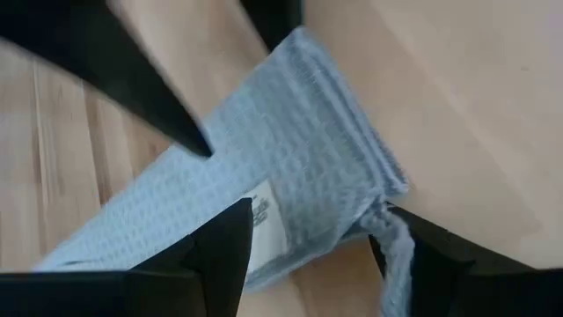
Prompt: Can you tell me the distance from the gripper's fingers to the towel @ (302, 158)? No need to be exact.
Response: 1 inch

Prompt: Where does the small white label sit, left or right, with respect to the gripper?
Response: left

